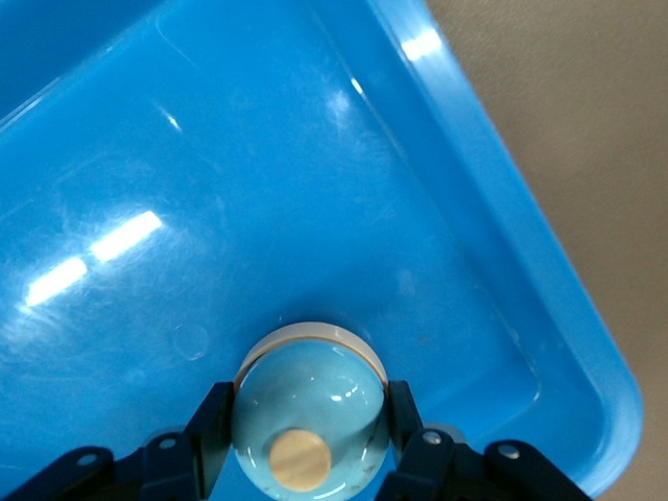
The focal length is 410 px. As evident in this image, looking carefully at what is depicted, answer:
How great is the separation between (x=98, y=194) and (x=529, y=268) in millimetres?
162

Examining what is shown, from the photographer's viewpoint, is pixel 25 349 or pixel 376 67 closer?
pixel 376 67

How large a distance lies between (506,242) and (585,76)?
7.9 cm

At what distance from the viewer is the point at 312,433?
12.6 centimetres

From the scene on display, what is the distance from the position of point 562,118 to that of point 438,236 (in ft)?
0.219

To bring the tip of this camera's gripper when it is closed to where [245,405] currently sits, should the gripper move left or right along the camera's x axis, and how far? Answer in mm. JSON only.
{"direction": "left", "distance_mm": 20}

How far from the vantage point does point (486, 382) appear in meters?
0.175

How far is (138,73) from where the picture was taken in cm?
14.8

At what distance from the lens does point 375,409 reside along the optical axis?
5.36 inches

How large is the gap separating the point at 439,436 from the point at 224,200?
0.112 meters

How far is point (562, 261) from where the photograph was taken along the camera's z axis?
13.5 centimetres

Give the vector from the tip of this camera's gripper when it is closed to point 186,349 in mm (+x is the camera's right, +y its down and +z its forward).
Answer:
(-52, -19, 6)

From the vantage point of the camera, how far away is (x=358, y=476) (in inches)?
5.24

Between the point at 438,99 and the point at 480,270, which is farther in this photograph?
the point at 480,270

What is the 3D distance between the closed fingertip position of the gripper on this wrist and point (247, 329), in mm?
38

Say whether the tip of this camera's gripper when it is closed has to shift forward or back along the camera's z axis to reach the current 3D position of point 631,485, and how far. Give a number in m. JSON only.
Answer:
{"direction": "forward", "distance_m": 0.027}

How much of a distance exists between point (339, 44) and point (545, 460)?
0.476ft

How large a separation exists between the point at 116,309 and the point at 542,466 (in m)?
0.159

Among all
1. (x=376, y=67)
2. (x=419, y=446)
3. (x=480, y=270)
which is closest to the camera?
(x=419, y=446)

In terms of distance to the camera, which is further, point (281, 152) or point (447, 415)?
point (447, 415)

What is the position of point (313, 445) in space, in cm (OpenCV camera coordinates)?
(-0.7, 6.0, 12.6)

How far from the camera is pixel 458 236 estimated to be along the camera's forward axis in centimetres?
15.9

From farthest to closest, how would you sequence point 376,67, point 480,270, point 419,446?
1. point 480,270
2. point 376,67
3. point 419,446

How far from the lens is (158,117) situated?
0.151m

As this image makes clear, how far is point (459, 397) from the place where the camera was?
0.177m

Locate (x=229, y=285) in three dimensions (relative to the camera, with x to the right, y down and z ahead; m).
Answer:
(-0.044, 0.014, 0.165)

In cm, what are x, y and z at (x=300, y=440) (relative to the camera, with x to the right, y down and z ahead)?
(-1.1, 5.9, 12.6)
